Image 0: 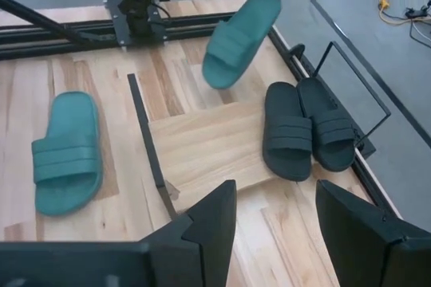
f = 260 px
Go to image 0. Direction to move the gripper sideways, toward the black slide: right.
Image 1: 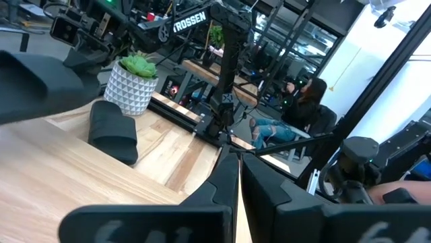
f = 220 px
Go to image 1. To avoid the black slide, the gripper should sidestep right.
